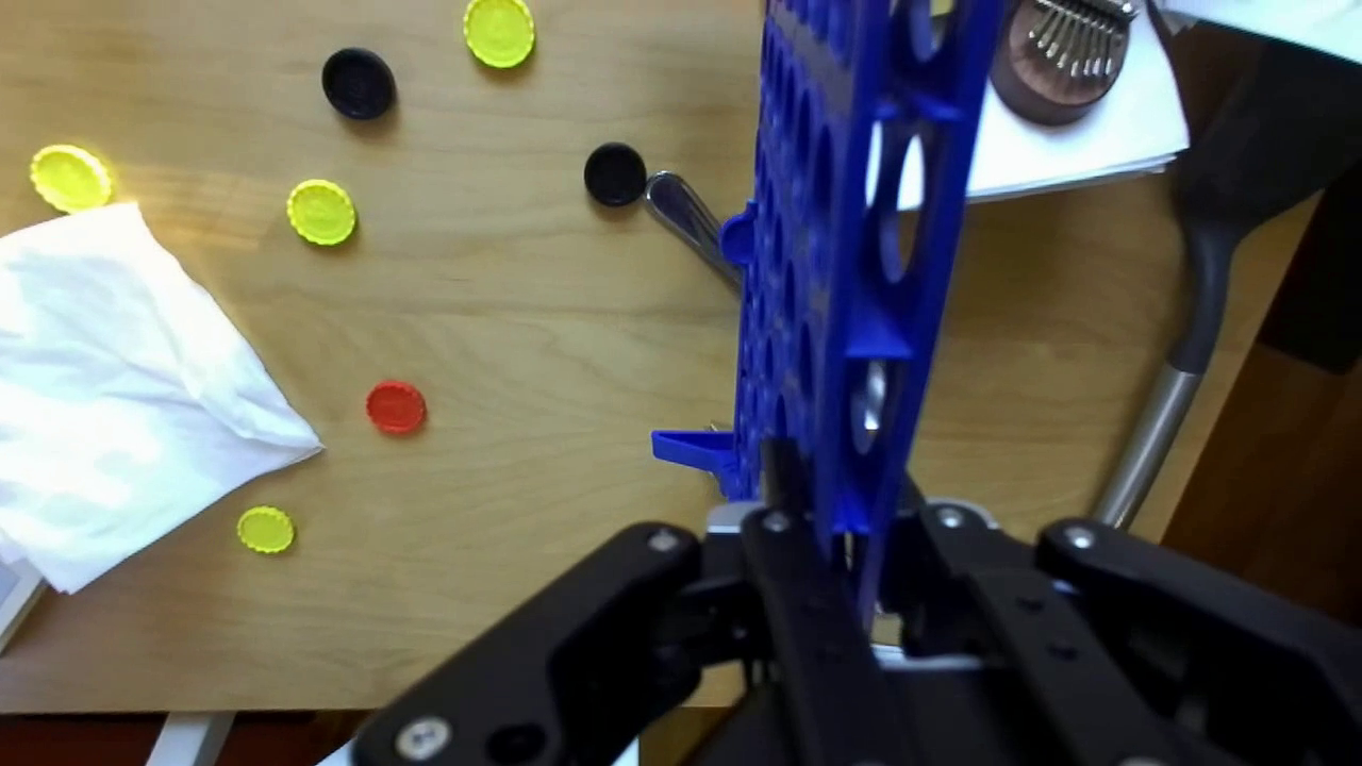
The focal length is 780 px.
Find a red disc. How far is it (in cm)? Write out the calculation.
Pixel: (396, 408)
Edges: (374, 387), (418, 431)
Size in pixels = √((418 - 374)² + (431 - 387)²) = 62 px
True size ≈ 3.5 cm
Distance = focal length · true size / size in pixels = 780 · 3.5 / 62 = 44.0 cm
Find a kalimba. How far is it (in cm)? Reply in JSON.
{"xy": [1048, 75], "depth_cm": 32.6}
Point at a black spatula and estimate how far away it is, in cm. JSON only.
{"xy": [1208, 279], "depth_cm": 42.9}
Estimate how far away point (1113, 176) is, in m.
0.35
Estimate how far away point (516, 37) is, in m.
0.36
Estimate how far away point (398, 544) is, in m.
0.49
